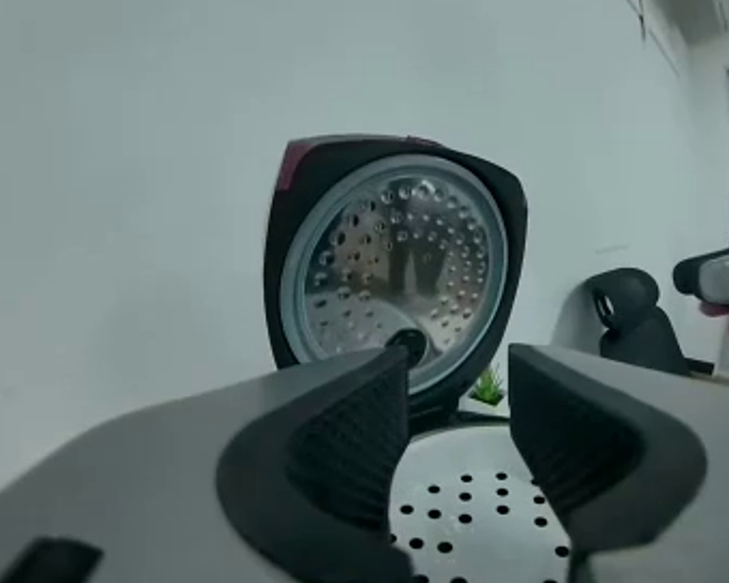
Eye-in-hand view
[request] What's the depth of point (x=640, y=219) in this frame?
[reply] Around 36.4 inches.
[request] Looking at this photo, what's the depth of point (x=543, y=131)?
[reply] Roughly 22.8 inches from the viewpoint.
[request] Point (x=423, y=33): more than 40 inches from the lens or not? True or false?
[reply] False
[request] Let me know whether point (x=601, y=110) is farther from the camera than 20 inches. True or false?
[reply] True
